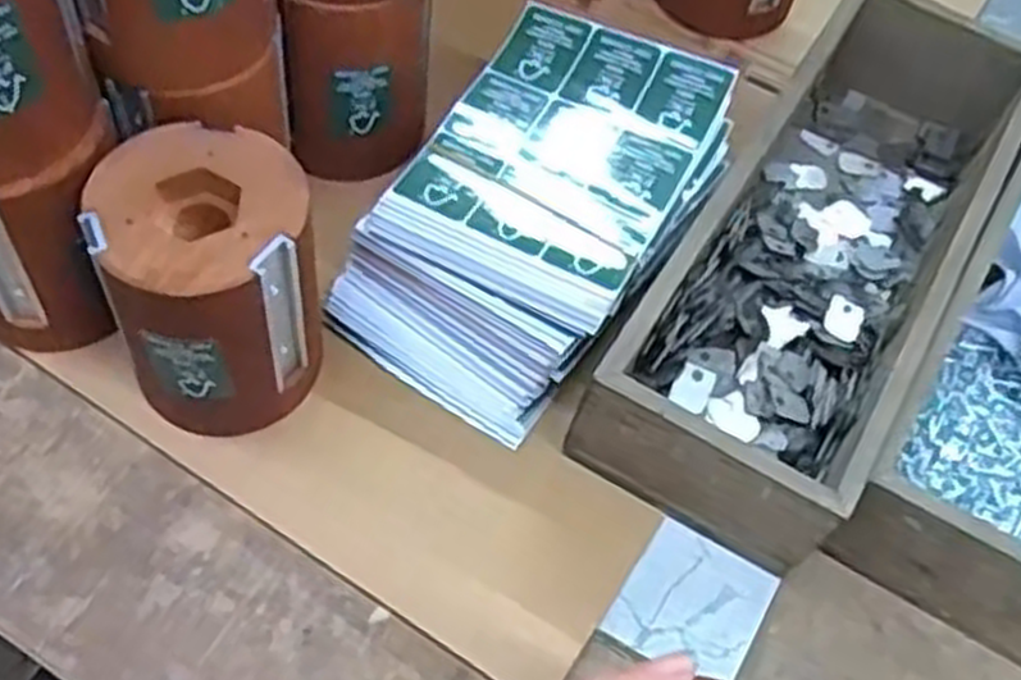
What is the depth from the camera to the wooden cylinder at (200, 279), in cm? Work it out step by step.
Opposite edges: (198, 123), (198, 434)
Physical size across the line of sight ≈ 12.2 cm
Size in pixels = 434 - 123 = 311 px
Focal length ≈ 1020 px
Depth = focal length × physical size / size in pixels = 1020 × 12.2 / 311 = 40.0 cm
